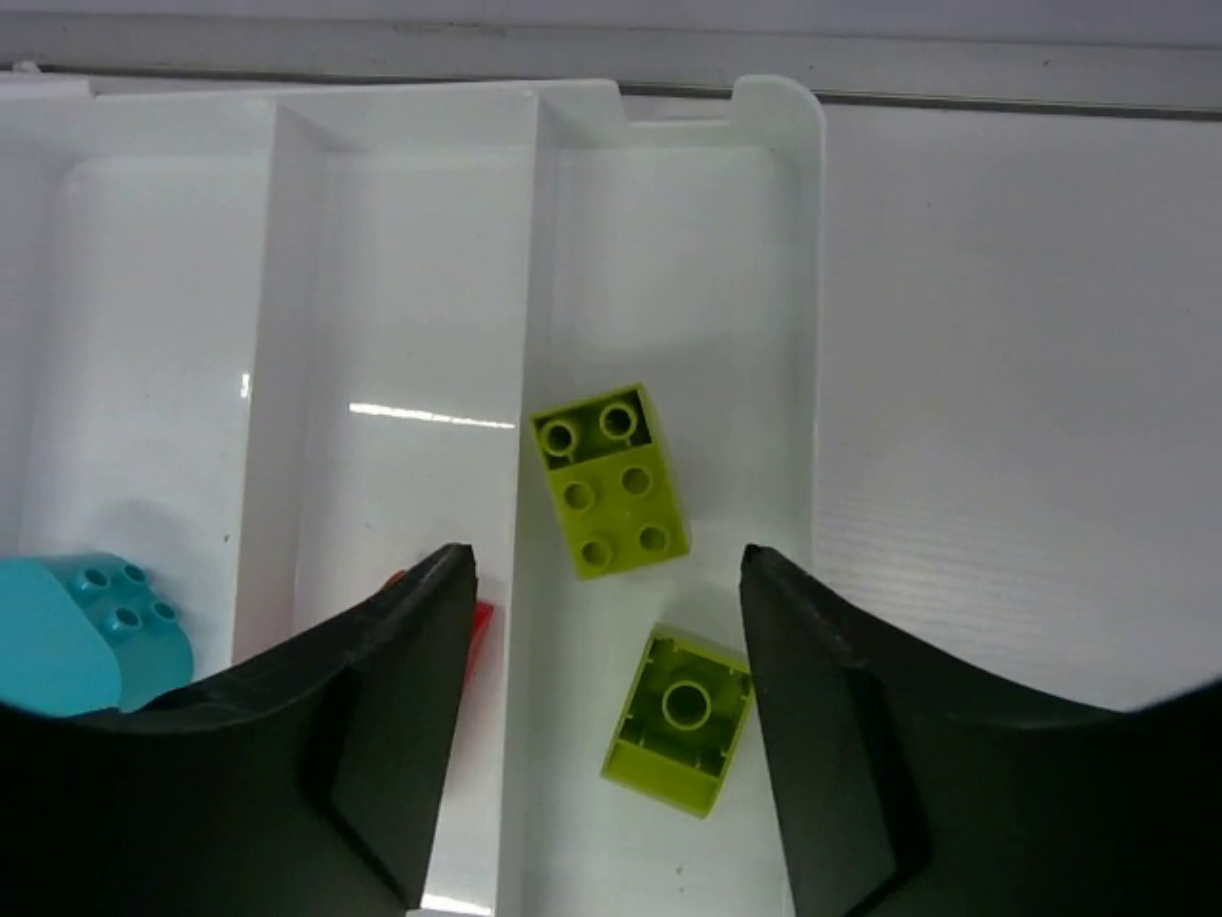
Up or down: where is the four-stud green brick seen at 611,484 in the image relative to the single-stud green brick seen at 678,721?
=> up
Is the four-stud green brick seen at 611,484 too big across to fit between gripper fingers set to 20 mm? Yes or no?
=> Yes
